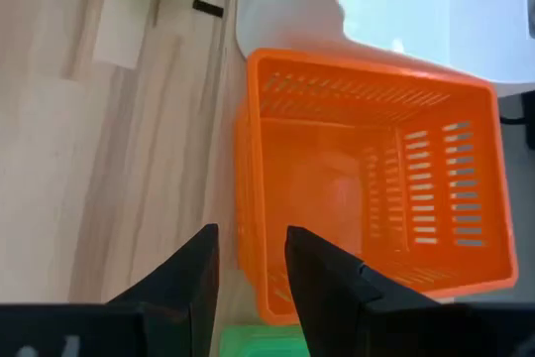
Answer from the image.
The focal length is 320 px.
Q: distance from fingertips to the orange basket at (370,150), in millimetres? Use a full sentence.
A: The Euclidean distance from the gripper fingertips to the orange basket at (370,150) is 318 millimetres.
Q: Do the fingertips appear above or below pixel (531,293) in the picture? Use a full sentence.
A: The fingertips appear above pixel (531,293) in the picture.
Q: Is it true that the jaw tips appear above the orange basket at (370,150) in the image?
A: No.
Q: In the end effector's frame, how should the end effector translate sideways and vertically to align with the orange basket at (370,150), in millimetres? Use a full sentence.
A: The sideways and vertical offset from the gripper's axis to the orange basket at (370,150) is 159 millimetres right and 45 millimetres down.
